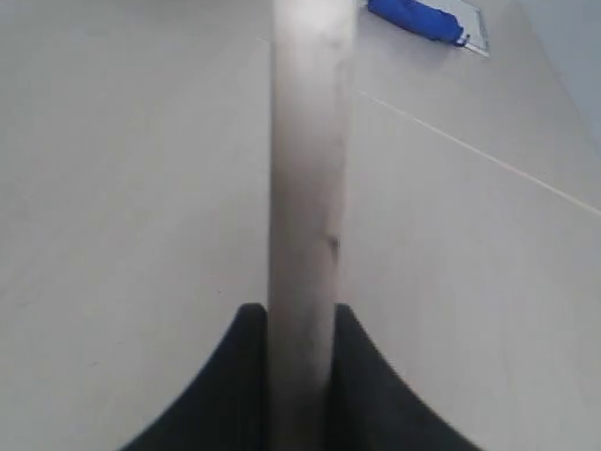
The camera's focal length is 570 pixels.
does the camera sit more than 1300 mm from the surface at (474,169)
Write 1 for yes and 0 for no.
0
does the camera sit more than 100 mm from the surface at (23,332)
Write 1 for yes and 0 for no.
1
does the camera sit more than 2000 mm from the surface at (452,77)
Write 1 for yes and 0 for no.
0
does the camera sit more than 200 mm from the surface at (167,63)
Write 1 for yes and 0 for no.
1
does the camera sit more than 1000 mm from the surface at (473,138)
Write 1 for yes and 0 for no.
0
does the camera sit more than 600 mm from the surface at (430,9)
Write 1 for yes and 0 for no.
1
